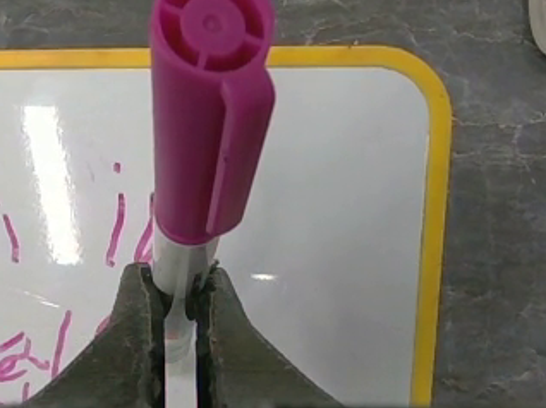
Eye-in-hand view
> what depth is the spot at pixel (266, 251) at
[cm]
Estimated at 19.8 cm.
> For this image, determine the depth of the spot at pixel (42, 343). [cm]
Around 21.7 cm.
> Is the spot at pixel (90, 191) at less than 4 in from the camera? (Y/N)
N
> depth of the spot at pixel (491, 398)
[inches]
Somewhere near 11.2 in.
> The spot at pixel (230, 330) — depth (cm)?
11.2 cm.
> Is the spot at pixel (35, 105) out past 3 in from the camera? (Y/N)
Y
